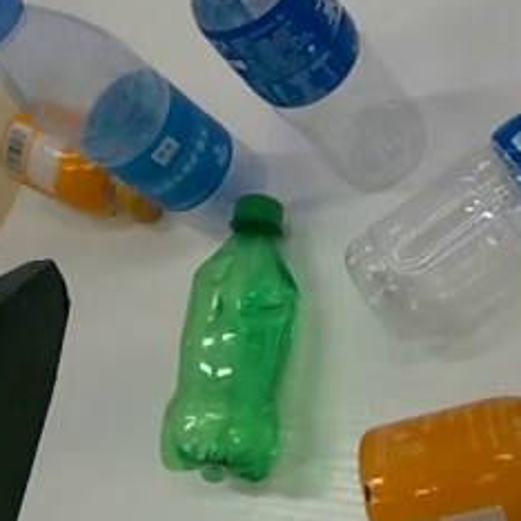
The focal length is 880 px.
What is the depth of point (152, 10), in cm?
70.6
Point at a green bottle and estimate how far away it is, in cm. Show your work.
Location: (223, 417)
Edges: (183, 330), (289, 345)
Size in pixels = √((289 − 183)² + (345 − 330)²) = 107 px
Physical size ≈ 5.8 cm
Depth = focal length × physical size / size in pixels = 880 × 5.8 / 107 = 47.7 cm
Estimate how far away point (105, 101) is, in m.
0.452
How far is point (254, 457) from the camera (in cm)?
44.0
